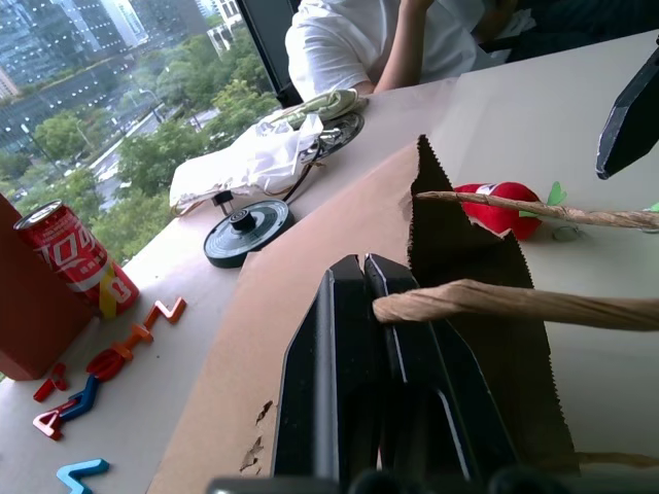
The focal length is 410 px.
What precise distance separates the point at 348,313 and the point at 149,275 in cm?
54.7

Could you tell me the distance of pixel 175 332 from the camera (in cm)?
42.7

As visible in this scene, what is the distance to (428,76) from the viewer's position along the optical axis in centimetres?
88.4

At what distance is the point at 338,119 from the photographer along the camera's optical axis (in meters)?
0.75

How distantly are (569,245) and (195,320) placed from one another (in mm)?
354

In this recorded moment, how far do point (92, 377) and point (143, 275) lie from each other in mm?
180

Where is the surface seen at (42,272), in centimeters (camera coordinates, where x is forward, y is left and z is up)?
(45.0, 33.1, -2.6)

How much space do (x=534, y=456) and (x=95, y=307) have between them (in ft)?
1.59

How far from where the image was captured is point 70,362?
0.45m

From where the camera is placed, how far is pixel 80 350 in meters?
0.46

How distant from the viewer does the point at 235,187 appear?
579 millimetres

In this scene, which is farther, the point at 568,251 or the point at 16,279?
the point at 16,279

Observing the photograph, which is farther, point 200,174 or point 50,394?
point 200,174

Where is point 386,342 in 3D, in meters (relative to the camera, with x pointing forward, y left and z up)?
(0.065, -0.008, -0.015)

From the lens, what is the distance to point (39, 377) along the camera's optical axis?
17.30 inches

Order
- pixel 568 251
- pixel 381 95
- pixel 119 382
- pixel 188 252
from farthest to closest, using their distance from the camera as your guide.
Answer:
pixel 381 95 > pixel 188 252 > pixel 119 382 > pixel 568 251

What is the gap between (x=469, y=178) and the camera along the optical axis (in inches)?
16.85
